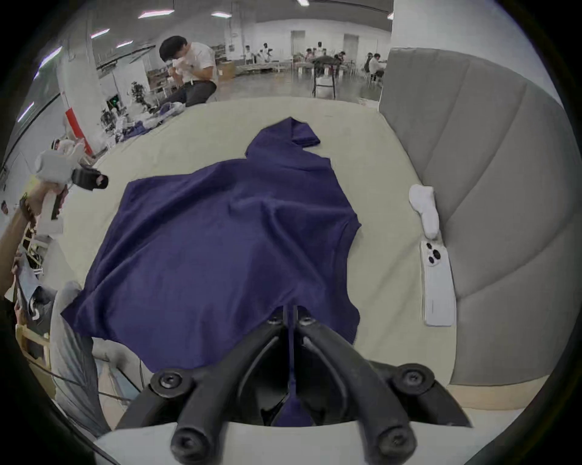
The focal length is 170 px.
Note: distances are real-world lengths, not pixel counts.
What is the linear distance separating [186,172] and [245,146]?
0.590 feet

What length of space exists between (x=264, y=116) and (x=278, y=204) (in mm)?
510

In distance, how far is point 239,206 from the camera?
299 millimetres

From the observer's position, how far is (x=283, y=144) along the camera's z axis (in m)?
0.40

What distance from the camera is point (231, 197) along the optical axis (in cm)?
31.9

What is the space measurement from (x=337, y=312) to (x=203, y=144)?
0.58 meters

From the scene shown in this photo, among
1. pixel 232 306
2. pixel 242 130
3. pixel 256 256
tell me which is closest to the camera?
pixel 232 306

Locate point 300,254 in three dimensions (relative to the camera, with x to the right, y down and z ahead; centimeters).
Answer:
(1.4, 3.1, 24.8)

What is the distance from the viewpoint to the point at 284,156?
14.77 inches

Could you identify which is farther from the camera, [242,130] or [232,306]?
[242,130]

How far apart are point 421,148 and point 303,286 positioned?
0.47m

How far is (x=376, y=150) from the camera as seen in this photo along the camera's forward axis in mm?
433

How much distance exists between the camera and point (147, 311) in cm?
19.6

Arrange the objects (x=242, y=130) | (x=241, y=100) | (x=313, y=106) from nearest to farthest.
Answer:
(x=242, y=130)
(x=313, y=106)
(x=241, y=100)

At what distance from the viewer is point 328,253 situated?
254 mm

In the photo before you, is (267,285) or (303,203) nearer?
(267,285)

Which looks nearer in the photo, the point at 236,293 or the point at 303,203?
the point at 236,293

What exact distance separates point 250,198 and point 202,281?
0.546 ft

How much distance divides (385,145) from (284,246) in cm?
47.3

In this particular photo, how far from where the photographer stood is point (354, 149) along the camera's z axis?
0.42 m

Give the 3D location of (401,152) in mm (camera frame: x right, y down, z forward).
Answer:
(355, -259, 440)

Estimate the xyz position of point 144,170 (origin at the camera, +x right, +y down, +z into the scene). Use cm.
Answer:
(-49.8, -21.4, 42.1)

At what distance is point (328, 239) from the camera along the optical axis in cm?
26.6
